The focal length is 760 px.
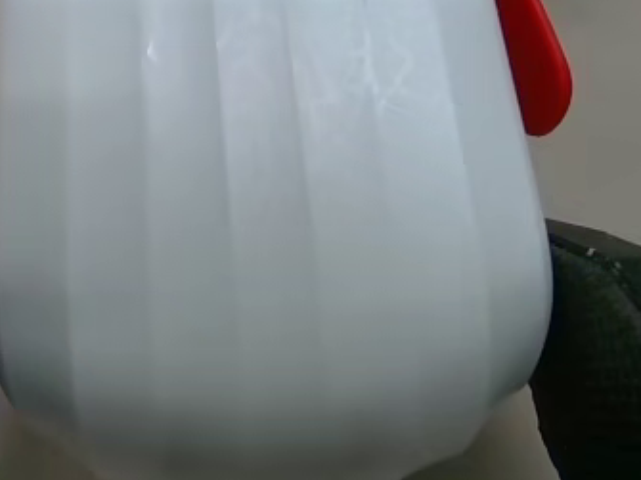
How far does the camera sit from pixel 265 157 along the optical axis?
2.94 inches

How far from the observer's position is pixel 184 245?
0.233 ft

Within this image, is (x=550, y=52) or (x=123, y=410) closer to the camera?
(x=123, y=410)

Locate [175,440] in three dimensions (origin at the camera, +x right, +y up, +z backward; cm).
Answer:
(-1.3, -1.8, -6.9)

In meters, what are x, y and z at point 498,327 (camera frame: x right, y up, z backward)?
(0.017, -0.008, -0.075)

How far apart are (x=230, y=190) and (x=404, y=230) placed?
0.057ft

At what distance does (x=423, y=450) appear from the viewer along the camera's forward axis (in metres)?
0.07

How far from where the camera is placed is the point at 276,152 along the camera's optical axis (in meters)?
0.07

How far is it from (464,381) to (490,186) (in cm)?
2.0

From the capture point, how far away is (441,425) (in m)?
0.07

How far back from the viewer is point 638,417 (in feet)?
0.24

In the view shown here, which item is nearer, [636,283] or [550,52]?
[636,283]

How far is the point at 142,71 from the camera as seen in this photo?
7.7 centimetres

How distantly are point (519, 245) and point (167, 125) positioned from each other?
3.7 centimetres

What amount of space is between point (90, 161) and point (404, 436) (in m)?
0.04

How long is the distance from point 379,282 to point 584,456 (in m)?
0.03

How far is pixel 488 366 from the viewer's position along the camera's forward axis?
7.4cm

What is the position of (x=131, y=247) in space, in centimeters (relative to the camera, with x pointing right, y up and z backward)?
(-1.8, -0.1, -7.1)

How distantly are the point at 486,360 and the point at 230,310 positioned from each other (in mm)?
25

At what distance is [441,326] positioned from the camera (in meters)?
0.07

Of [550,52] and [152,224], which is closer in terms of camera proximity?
[152,224]
